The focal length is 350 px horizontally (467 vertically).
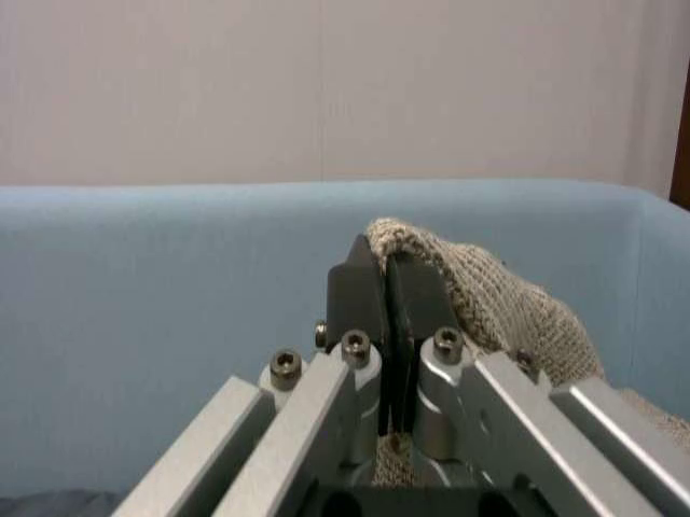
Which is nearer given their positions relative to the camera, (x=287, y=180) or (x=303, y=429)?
(x=303, y=429)

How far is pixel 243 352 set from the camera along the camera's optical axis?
0.586 meters

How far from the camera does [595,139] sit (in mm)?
786

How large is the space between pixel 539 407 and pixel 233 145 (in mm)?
690

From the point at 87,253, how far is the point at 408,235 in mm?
585

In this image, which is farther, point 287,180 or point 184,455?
point 287,180

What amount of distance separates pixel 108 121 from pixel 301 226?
0.404 meters

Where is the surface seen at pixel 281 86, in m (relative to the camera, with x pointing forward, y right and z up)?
(0.680, -0.117, 0.255)

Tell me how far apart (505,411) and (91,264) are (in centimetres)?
63.7

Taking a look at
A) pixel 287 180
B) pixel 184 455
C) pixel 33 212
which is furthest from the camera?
pixel 287 180

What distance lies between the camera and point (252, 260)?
1.883 feet

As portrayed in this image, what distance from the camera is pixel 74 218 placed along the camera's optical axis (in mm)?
538

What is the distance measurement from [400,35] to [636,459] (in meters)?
0.736

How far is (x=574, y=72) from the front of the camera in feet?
2.487

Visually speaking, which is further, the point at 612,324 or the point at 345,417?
the point at 612,324

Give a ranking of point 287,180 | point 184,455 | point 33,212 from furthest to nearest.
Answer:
point 287,180
point 33,212
point 184,455

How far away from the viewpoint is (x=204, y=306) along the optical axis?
571 mm

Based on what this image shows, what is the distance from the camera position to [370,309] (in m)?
0.106

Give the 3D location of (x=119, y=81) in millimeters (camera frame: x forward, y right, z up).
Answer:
(638, -411, 248)

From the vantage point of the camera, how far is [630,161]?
31.66 inches

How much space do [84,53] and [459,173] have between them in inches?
29.36

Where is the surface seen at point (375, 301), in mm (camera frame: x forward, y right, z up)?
(109, 11, -9)

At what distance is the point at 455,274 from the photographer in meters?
0.137
